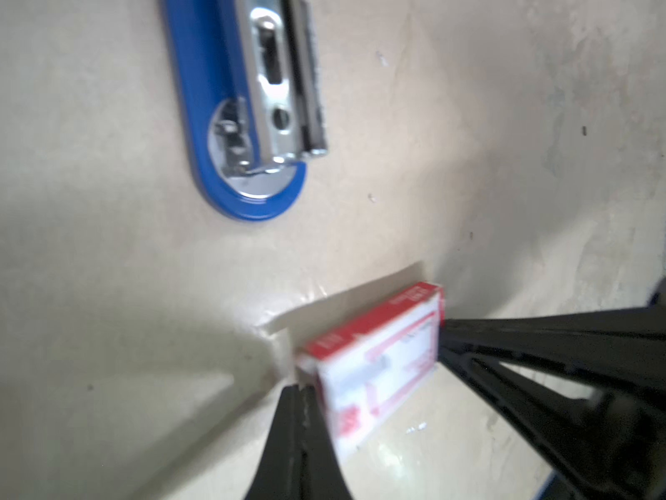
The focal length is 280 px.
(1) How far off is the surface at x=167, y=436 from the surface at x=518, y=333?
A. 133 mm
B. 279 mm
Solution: A. 133 mm
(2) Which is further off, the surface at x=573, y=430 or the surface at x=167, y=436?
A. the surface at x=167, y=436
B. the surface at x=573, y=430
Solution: B. the surface at x=573, y=430
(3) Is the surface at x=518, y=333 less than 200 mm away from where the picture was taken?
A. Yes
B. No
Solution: A. Yes
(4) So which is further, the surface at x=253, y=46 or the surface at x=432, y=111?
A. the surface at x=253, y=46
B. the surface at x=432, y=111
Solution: B. the surface at x=432, y=111
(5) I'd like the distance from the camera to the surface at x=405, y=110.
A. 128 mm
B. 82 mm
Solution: A. 128 mm
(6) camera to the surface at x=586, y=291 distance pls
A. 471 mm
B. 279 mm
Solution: B. 279 mm
